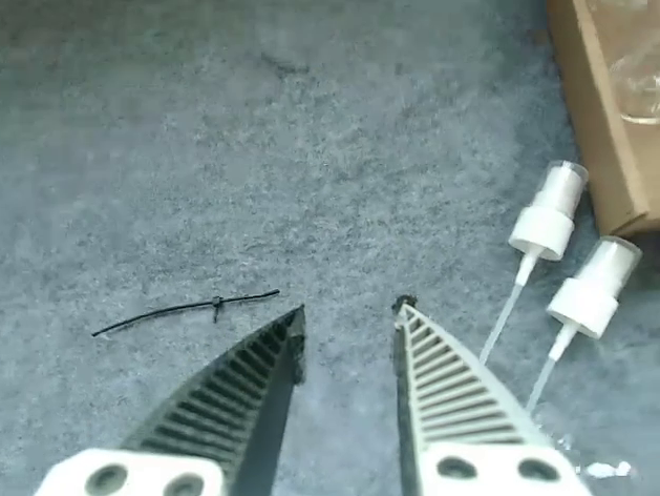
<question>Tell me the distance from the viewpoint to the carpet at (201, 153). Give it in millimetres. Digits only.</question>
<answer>270</answer>
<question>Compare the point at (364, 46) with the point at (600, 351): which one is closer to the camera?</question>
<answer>point at (600, 351)</answer>
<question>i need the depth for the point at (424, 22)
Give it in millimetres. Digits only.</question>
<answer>249</answer>
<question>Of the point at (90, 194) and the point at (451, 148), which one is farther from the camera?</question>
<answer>point at (90, 194)</answer>
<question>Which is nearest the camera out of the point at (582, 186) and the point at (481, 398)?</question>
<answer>point at (481, 398)</answer>
